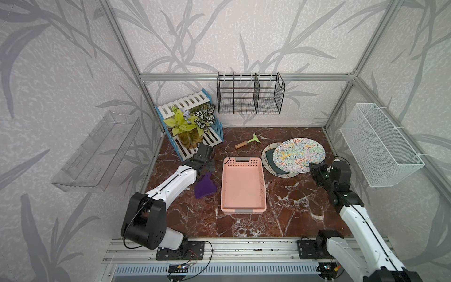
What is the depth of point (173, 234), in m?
0.583
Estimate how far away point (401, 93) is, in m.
0.718
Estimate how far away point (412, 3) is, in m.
0.674
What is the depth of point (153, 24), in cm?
78.6
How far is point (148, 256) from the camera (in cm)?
73.9
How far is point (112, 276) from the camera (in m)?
0.696
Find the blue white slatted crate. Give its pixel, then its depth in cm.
(163, 110), 92.7 cm
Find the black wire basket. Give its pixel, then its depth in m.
(236, 93), 1.070 m
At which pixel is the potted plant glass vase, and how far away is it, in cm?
(189, 125), 93.2 cm
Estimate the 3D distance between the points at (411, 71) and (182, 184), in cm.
95.6
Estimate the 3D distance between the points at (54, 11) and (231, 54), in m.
0.647
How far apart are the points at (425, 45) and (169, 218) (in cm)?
126.4
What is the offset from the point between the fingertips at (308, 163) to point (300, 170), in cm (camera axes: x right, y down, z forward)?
-4.3, 2.7, -1.5
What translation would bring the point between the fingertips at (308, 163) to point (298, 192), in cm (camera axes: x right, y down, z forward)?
-1.1, 16.4, 10.4
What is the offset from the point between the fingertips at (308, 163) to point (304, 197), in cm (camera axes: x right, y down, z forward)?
1.2, 19.0, 8.8
